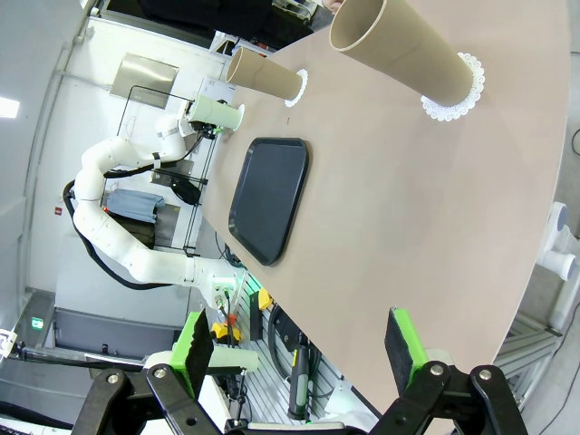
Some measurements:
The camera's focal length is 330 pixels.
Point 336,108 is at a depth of 560 mm.
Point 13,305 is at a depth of 2990 mm.
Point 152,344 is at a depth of 4619 mm.
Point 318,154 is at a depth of 584 mm.
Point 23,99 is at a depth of 2292 mm.
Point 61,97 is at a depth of 3250 mm.
